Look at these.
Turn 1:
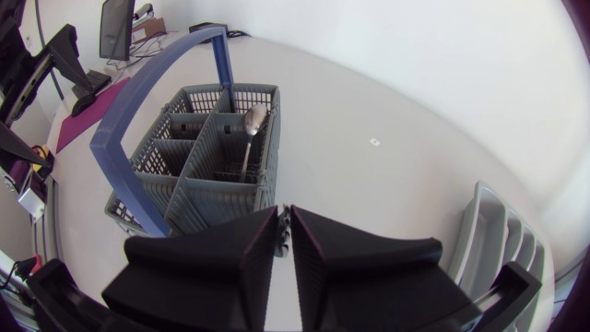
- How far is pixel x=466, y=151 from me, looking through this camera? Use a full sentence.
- The range from the camera to pixel x=466, y=151 is 0.378 m.
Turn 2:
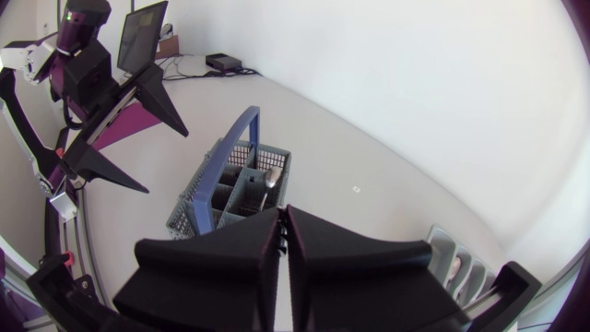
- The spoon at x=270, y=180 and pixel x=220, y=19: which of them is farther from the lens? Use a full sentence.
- Comparing pixel x=220, y=19 and the spoon at x=270, y=180, the more distant object is pixel x=220, y=19.
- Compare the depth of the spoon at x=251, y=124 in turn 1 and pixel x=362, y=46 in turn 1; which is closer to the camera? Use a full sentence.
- Comparing the spoon at x=251, y=124 in turn 1 and pixel x=362, y=46 in turn 1, the smaller distance from the camera belongs to the spoon at x=251, y=124 in turn 1.
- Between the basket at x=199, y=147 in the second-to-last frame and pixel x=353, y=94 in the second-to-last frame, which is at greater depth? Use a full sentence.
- Out of the basket at x=199, y=147 in the second-to-last frame and pixel x=353, y=94 in the second-to-last frame, the one further from the camera is pixel x=353, y=94 in the second-to-last frame.
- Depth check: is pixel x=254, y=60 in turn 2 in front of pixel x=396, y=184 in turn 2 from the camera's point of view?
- No.
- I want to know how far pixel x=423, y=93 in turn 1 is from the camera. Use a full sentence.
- Relative to the camera, pixel x=423, y=93 in turn 1 sits at a depth of 0.488 m.
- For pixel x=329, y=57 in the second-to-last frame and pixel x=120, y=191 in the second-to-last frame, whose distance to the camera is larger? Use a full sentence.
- When pixel x=329, y=57 in the second-to-last frame and pixel x=120, y=191 in the second-to-last frame are compared by camera distance, the farther is pixel x=329, y=57 in the second-to-last frame.
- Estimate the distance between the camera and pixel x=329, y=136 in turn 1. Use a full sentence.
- Judging by eye, pixel x=329, y=136 in turn 1 is 0.389 m from the camera.
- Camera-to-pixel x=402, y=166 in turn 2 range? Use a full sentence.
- Pixel x=402, y=166 in turn 2 lies at roughly 0.615 m from the camera.
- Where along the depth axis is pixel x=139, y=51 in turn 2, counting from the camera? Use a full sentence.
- The depth at pixel x=139, y=51 in turn 2 is 0.749 m.
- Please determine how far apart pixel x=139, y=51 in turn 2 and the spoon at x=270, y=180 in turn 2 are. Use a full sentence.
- Measured point to point, pixel x=139, y=51 in turn 2 and the spoon at x=270, y=180 in turn 2 are 0.971 m apart.
